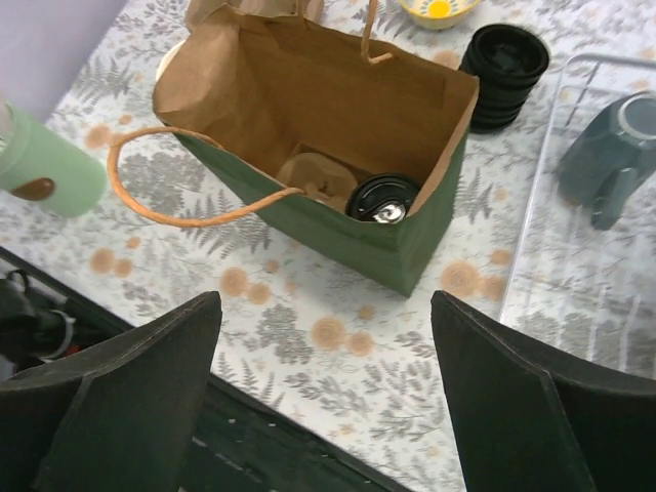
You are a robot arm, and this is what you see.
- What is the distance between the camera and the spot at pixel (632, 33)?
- About 0.525 m
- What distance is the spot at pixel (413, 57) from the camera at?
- About 0.266 m
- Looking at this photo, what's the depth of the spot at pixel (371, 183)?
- About 0.404 m
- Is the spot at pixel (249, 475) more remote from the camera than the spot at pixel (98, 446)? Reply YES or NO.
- YES
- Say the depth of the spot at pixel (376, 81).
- About 0.316 m
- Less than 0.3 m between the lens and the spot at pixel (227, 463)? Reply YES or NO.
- NO
